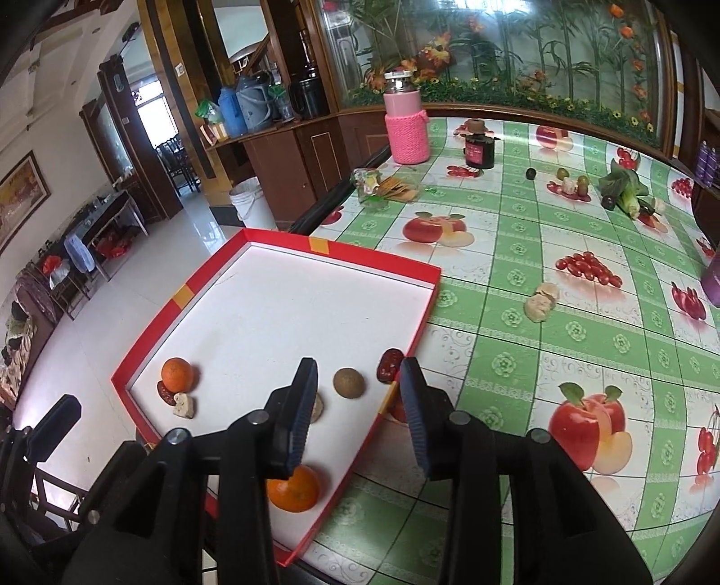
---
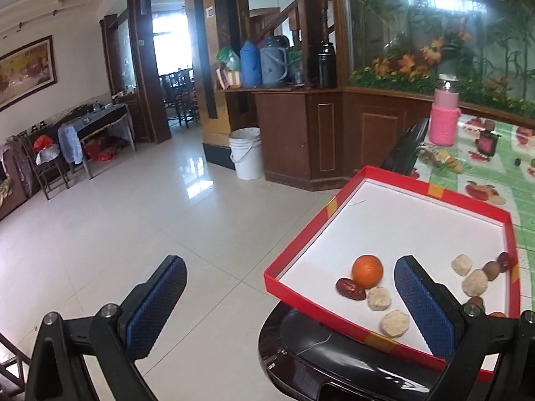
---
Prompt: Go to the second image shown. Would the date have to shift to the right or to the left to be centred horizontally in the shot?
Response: left

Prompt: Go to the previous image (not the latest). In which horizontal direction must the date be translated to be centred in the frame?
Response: right

